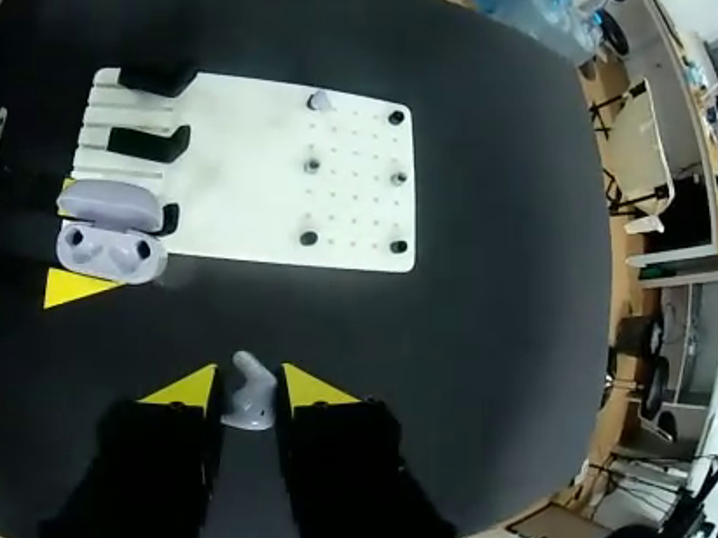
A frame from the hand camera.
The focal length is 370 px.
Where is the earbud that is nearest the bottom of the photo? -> It is between the two yellow-tipped fingers of the gripper.
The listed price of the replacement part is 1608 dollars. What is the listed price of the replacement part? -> 1608 dollars
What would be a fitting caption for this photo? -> A robot gripper holds an earbud over a dark table with an open earbud case and a white board.
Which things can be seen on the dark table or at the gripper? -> There is an open earbud case, a white board with black pegs, black holders, and an earbud between yellow-tipped fingers.
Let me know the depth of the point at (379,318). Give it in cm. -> The point at (379,318) is at a depth of 31.7 centimetres.
